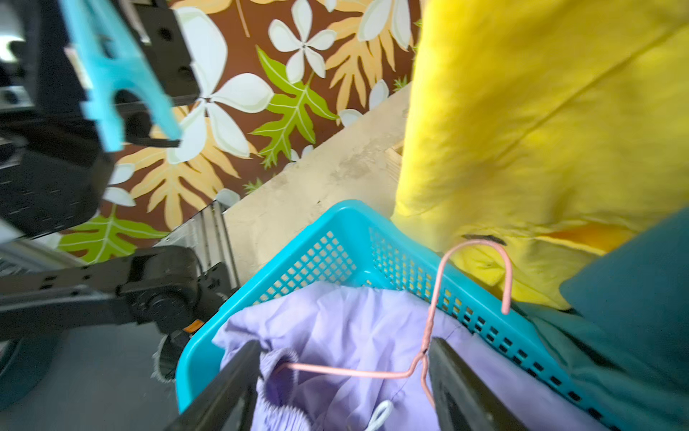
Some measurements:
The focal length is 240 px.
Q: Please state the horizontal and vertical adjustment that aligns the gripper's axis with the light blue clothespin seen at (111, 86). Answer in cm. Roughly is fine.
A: left by 8 centimeters, then up by 9 centimeters
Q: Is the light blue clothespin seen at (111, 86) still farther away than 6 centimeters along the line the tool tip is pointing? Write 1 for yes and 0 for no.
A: 0
